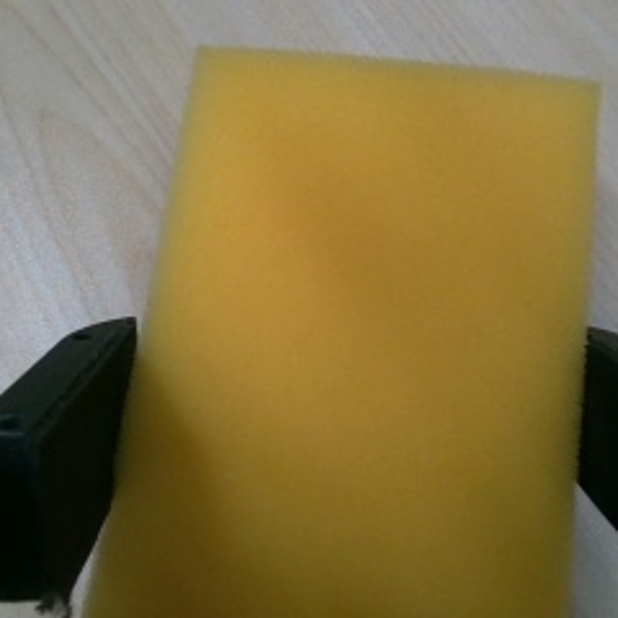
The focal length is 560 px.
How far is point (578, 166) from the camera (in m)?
0.08
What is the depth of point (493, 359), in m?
0.08
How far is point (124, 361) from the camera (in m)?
0.09
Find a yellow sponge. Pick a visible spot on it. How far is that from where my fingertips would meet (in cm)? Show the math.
Where the fingertips would meet: pixel (334, 341), depth ≈ 11.2 cm
Yellow sponge: pixel (354, 418), depth ≈ 7.7 cm
Forward = object depth - fingertip depth = 7.7 - 11.2 = -3.5 cm
Right of the fingertips ≈ 0.0 cm
Down from the fingertips ≈ 0.9 cm
Distance = √(forward² + right² + down²) = √((-3.5)² + 0.0² + 0.9²) = 3.6 cm
